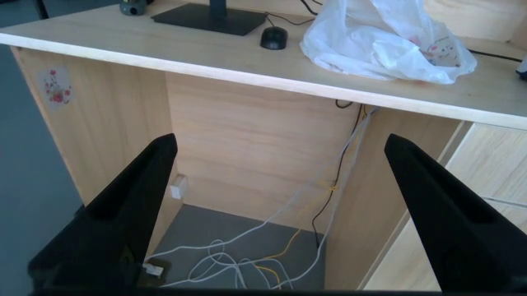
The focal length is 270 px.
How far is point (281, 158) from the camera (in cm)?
106.5
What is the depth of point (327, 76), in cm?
41.5
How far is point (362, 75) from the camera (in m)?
0.423
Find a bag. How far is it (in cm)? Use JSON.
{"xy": [374, 38], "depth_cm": 36.9}
